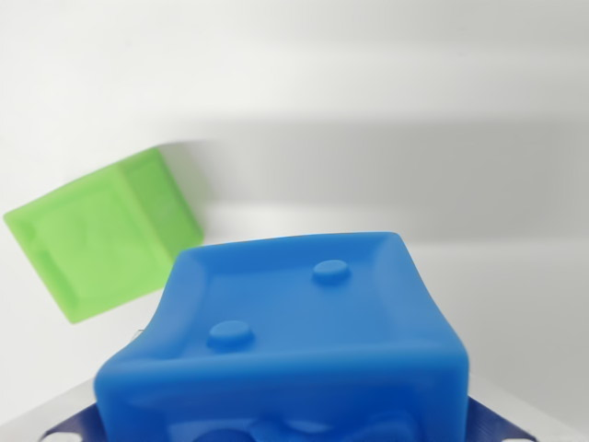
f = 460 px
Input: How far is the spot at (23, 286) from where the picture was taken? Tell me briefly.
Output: I'd estimate 0.258 m.
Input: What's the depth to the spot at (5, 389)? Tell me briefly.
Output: 0.276 m, roughly.
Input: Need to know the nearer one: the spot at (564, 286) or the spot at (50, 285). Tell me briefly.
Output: the spot at (50, 285)
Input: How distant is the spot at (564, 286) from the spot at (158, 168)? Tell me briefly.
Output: approx 0.222 m
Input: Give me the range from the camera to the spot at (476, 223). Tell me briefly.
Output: About 0.245 m from the camera.
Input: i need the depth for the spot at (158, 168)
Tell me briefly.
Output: 0.228 m from the camera.
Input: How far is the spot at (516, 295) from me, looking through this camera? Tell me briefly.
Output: That's 0.256 m.
